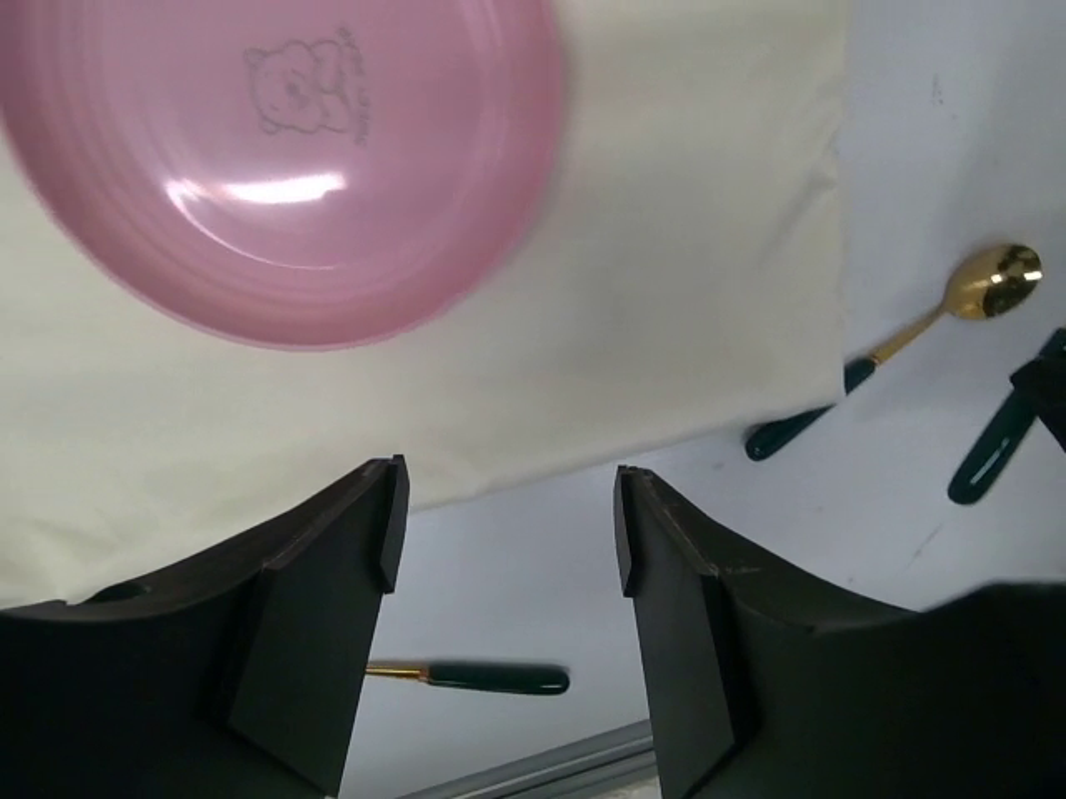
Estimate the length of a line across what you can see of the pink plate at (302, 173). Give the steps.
Actual size ~ 19.5 cm
Edges: (29, 173), (548, 173)
Apparent size = 548 - 29 = 519 px
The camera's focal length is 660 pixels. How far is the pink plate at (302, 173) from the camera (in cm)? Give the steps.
Depth = focal length * actual size / apparent size = 660 * 19.5 / 519 = 24.8 cm
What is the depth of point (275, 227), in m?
0.27
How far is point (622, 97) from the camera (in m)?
0.28
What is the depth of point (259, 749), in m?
0.08
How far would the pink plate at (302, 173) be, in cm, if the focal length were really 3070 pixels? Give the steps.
Depth = focal length * actual size / apparent size = 3070 * 19.5 / 519 = 115.3 cm
